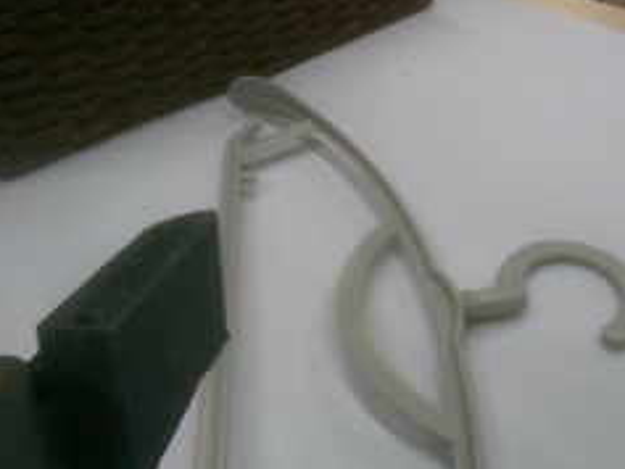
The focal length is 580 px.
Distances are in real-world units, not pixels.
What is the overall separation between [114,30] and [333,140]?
147mm

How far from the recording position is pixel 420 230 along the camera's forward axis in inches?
11.40

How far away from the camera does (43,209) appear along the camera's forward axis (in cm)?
33.9

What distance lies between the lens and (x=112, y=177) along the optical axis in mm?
355

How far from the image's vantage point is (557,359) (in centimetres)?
22.4

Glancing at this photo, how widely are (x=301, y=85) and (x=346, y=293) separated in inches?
8.35

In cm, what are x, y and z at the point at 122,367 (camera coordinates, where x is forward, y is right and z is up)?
(7.1, -2.2, -1.5)

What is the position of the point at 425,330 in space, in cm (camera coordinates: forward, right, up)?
(24.4, 4.9, -4.1)

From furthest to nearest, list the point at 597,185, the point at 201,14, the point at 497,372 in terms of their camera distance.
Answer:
the point at 201,14
the point at 597,185
the point at 497,372

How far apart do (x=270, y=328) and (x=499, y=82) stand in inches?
9.85

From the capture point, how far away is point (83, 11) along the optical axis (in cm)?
34.1

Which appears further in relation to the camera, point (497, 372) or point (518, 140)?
point (518, 140)

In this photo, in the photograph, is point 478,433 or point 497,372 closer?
point 478,433

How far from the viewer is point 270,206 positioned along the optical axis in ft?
1.044

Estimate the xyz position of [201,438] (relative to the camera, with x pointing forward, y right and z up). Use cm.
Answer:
(22.0, -3.9, -7.4)

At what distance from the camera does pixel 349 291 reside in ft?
0.839

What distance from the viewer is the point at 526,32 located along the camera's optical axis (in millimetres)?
445

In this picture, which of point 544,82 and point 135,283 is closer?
point 135,283

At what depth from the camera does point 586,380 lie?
0.707 ft

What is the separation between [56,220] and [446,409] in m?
0.233

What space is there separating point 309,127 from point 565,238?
0.170 metres

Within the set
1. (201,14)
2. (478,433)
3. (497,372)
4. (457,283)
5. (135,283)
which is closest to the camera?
(135,283)

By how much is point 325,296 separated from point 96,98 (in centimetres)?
20.7
